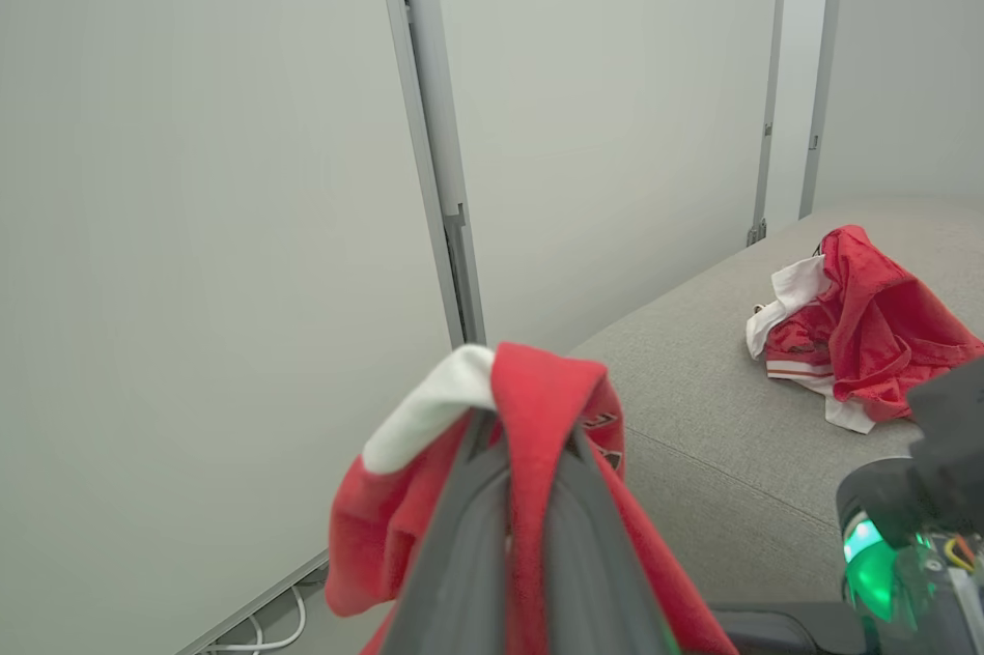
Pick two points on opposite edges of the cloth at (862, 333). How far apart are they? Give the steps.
Actual size ≈ 12.7 cm
Edge pixels: (811, 389), (915, 277)
Size in pixels = √((915 - 811)² + (389 - 277)²) = 153 px
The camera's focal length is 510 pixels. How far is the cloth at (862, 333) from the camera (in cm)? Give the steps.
Distance = focal length × actual size / size in pixels = 510 × 12.7 / 153 = 42.3 cm
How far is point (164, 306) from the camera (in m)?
0.513
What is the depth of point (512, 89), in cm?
75.6
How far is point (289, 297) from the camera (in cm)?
60.6
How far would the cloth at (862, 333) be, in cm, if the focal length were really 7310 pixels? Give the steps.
Distance = focal length × actual size / size in pixels = 7310 × 12.7 / 153 = 606.8 cm
